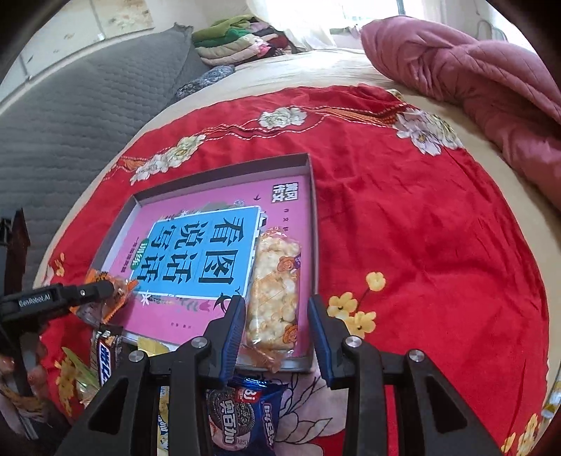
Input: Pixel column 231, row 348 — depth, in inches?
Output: Close to 3.2 inches.
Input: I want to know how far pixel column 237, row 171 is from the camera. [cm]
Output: The camera is 27.0 centimetres from pixel column 237, row 171.
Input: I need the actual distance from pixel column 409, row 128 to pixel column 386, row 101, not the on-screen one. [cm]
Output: Best guess: 7.6 centimetres.
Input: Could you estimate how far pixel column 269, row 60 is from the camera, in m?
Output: Looks like 1.044 metres.
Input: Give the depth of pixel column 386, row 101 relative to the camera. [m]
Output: Close to 0.293 metres.
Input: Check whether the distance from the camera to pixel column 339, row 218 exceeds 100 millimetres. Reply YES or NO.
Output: YES
